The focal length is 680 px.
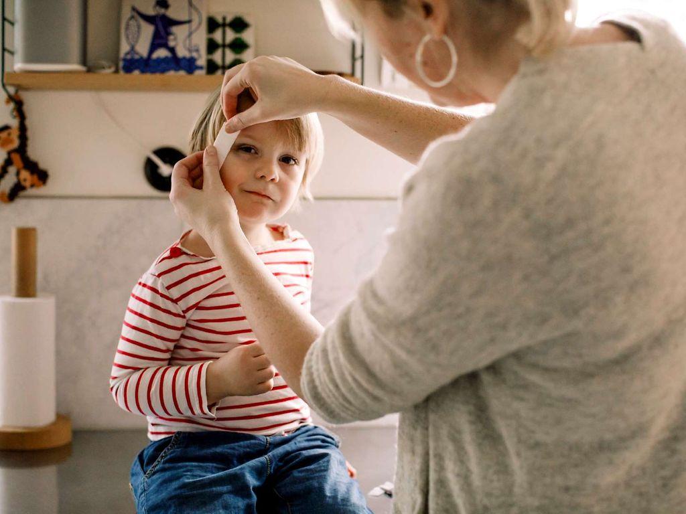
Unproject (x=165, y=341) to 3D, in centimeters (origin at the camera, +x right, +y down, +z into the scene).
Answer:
(-26, 12, 99)

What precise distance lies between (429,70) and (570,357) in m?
0.27

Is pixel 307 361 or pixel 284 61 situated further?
pixel 284 61

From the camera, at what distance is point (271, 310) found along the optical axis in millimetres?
673

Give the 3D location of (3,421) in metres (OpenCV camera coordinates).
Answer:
(-0.71, 0.35, 1.44)

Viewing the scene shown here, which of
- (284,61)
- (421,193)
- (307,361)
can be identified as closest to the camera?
(421,193)

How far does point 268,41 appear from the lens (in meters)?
1.54

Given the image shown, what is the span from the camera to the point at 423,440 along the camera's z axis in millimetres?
636

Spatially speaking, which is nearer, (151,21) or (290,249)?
(290,249)

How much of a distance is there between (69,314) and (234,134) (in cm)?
86

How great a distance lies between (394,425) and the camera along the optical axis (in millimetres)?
1676

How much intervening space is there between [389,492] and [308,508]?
396 mm

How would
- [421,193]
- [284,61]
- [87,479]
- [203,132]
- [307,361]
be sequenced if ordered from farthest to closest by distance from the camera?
[87,479] > [203,132] > [284,61] > [307,361] > [421,193]

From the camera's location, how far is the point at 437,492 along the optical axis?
625 mm

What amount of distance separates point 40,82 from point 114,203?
29 cm

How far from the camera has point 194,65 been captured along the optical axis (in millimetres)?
1478

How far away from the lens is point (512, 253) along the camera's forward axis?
0.48 metres

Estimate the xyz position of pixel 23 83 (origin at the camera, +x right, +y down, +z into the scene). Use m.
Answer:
(-0.67, -0.37, 1.43)

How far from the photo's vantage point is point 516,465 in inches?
23.0

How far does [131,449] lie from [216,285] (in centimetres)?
66

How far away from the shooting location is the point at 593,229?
475 mm

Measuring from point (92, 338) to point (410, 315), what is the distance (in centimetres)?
125

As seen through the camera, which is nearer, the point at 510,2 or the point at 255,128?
the point at 510,2
